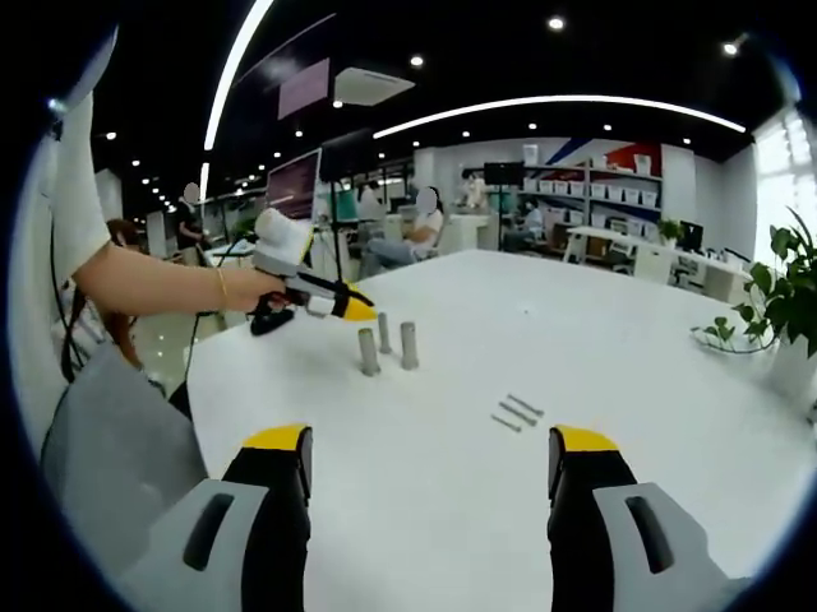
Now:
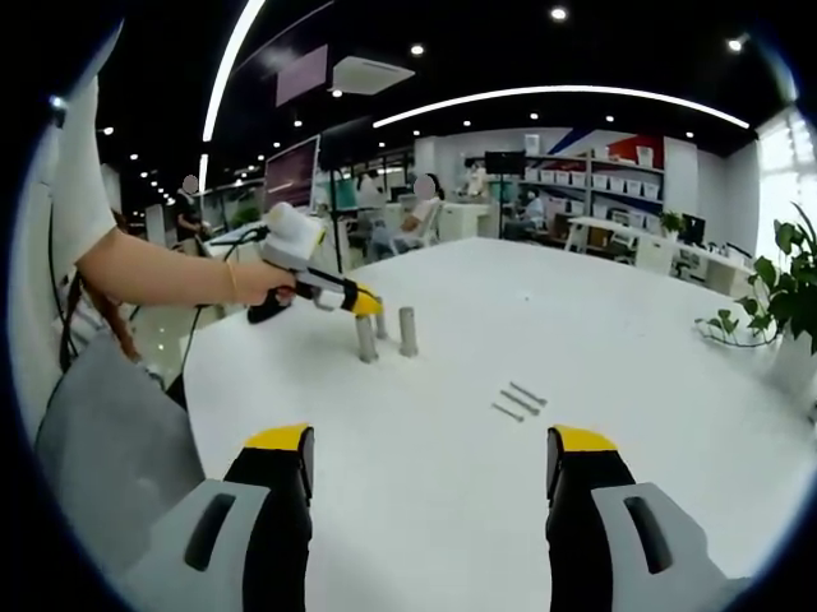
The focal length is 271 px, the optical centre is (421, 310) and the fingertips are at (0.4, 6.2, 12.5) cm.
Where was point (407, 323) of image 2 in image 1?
[409, 337]
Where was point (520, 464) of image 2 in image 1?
[518, 472]
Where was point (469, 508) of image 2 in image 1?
[469, 513]
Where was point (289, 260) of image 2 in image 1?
[279, 266]
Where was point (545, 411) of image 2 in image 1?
[542, 421]
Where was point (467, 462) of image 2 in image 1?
[467, 470]
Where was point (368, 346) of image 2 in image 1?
[370, 360]
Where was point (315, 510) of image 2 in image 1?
[314, 511]
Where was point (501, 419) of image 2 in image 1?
[499, 430]
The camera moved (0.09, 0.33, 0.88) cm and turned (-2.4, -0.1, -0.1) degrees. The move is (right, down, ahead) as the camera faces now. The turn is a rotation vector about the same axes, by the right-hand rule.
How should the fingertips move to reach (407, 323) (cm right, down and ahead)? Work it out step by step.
In image 1: (409, 337)
Lens distortion: small
Corrected for the turn = (409, 337) rotated by (2.4, 0.1, 0.1) degrees = (409, 326)
Disparity in y = 326 - 323 = 3 px, too small to triangulate
Estimated depth ≈ 34.8 cm
Right of the camera = (x - centre x) * depth / focal length = (407 - 421) * 34.8 / 271 = -1.8 cm
Down from the camera = (y - centre y) * depth / focal length = (323 - 310) * 34.8 / 271 = 1.7 cm
From the fingertips = (right, down, depth) - fingertips = (-1.8, 1.7, 34.8) - (0.4, 6.2, 12.5) = (-2.2, -4.5, 22.3) cm
If I closed now, would that point be between the fingertips? no
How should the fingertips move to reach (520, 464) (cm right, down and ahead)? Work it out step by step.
In image 1: (518, 472)
Lens distortion: too large to triangulate
Estimated depth ≈ 19.8 cm
Right of the camera ≈ 8.6 cm
Down from the camera ≈ 13.6 cm
From the fingertips = (right, down, depth) - fingertips = (8.6, 13.6, 19.8) - (0.4, 6.2, 12.5) = (8.2, 7.4, 7.3) cm
If I closed now, would that point be between the fingertips? no
